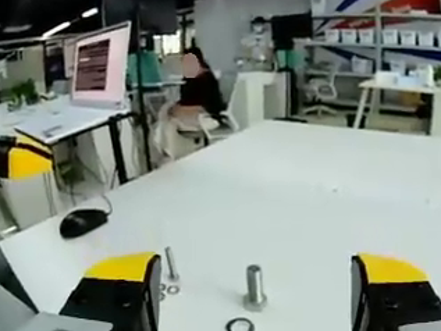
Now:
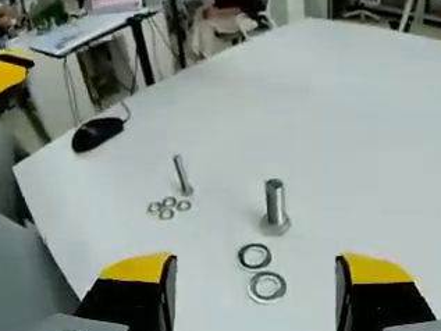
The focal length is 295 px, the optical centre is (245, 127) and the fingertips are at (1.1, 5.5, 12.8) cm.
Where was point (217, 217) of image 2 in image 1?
[204, 298]
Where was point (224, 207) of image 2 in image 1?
[210, 290]
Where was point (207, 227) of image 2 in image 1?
[196, 307]
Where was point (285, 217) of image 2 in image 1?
[263, 296]
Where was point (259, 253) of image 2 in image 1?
[243, 325]
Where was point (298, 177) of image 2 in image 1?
[271, 263]
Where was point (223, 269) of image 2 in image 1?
out of view
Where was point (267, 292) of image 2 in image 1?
out of view
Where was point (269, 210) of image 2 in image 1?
[250, 291]
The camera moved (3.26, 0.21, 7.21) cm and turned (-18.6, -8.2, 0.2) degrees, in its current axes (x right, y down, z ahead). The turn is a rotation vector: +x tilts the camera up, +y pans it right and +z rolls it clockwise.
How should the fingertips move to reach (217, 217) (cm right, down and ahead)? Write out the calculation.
Same point in image 1: (204, 298)
Lens distortion: too large to triangulate
Depth ≈ 32.6 cm
Right of the camera ≈ -3.2 cm
Down from the camera ≈ 10.3 cm
Offset = (right, down, depth) − fingertips = (-3.2, 10.3, 32.6) − (1.1, 5.5, 12.8) = (-4.3, 4.8, 19.8) cm
Would closing now pinch that exact spot? no
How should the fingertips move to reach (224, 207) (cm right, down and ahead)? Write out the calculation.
Same point in image 1: (210, 290)
Lens distortion: too large to triangulate
Depth ≈ 33.8 cm
Right of the camera ≈ -2.5 cm
Down from the camera ≈ 9.5 cm
Offset = (right, down, depth) − fingertips = (-2.5, 9.5, 33.8) − (1.1, 5.5, 12.8) = (-3.6, 4.0, 21.0) cm
Would closing now pinch that exact spot? no
